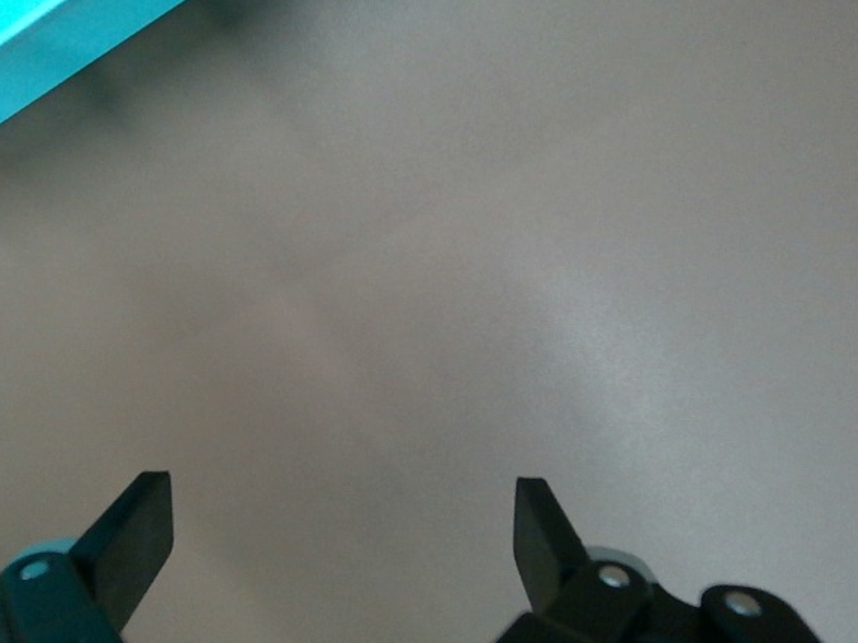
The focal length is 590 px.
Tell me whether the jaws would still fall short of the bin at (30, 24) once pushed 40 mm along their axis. yes
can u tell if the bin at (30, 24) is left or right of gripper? Left, no doubt.
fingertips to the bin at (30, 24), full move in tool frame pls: Move the gripper 123 mm to the left, 157 mm up and 70 mm forward.
